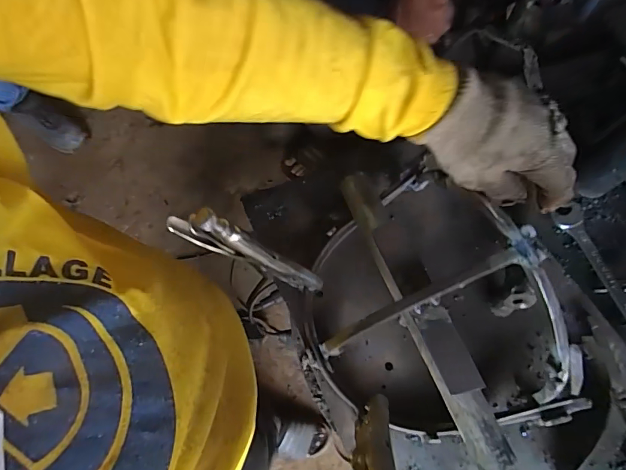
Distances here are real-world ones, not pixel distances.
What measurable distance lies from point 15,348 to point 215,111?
0.19 m

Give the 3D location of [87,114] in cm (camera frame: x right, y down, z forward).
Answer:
(-79.9, -42.6, 148.7)

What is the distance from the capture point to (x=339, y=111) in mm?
310

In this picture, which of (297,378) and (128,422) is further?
(297,378)

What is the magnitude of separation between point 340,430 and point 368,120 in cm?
27.9

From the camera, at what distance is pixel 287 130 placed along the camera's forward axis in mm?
1306

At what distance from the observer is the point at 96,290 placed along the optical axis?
23.5cm

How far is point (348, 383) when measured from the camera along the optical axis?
39.7 centimetres

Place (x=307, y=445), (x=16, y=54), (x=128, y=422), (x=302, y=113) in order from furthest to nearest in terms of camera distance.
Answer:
(x=307, y=445)
(x=302, y=113)
(x=128, y=422)
(x=16, y=54)

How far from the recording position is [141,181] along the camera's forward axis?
1418 mm

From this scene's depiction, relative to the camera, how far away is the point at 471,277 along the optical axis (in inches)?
12.62

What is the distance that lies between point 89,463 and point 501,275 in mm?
370

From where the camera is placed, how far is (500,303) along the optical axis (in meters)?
0.41

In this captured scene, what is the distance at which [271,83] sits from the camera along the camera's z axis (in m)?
0.28

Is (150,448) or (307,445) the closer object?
(150,448)

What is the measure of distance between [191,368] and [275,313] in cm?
104.3

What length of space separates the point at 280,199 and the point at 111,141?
4.077 ft

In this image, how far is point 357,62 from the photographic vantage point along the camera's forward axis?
0.28 metres

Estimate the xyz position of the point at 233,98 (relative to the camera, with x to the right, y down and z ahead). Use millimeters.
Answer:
(-54, -93, 286)

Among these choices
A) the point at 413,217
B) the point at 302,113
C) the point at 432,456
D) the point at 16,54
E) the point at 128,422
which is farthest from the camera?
the point at 413,217

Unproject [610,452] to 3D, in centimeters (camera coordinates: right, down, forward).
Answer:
(27.2, 19.9, 38.2)

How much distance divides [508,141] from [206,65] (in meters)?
0.22

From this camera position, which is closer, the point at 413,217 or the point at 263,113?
the point at 263,113
